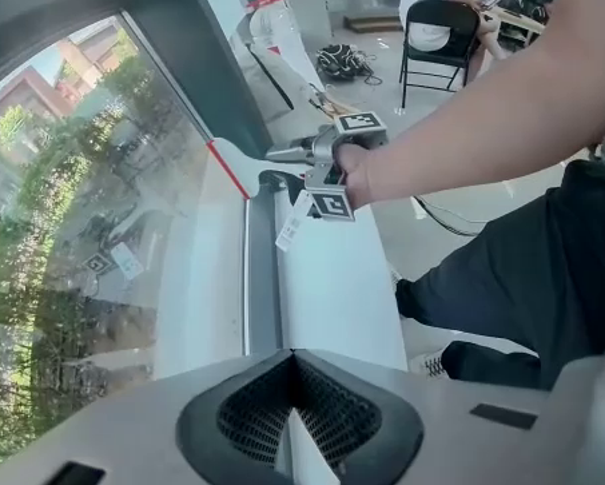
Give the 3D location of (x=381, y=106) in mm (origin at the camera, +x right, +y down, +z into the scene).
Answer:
(622, -1062, 1369)

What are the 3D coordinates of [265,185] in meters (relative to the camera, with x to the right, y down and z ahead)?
(-0.122, -0.191, 0.646)

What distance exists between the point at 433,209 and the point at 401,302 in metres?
0.554

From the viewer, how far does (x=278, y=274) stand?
556 mm

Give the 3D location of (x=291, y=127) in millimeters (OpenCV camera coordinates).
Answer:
(-29, -351, 571)

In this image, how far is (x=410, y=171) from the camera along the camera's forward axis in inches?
8.23

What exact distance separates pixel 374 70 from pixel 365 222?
2052mm

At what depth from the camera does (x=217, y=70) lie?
31.6cm

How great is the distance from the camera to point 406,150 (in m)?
0.204

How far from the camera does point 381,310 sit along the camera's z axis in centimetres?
46.5

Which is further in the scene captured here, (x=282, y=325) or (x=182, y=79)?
(x=282, y=325)

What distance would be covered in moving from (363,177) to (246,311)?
16.53 inches

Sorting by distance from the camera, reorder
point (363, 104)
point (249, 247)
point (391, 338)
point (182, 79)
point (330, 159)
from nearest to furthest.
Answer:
1. point (330, 159)
2. point (182, 79)
3. point (391, 338)
4. point (249, 247)
5. point (363, 104)

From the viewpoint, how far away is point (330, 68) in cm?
153.3

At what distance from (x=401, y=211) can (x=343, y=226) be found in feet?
1.901

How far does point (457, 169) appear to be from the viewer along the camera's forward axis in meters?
0.176

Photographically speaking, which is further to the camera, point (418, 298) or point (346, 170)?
point (418, 298)

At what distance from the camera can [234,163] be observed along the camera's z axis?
339mm

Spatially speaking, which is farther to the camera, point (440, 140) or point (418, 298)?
point (418, 298)

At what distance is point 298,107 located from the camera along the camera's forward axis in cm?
53.6

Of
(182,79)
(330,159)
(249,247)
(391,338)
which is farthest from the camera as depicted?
(249,247)

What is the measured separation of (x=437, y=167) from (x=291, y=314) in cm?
44.9

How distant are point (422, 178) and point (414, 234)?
83.6 cm
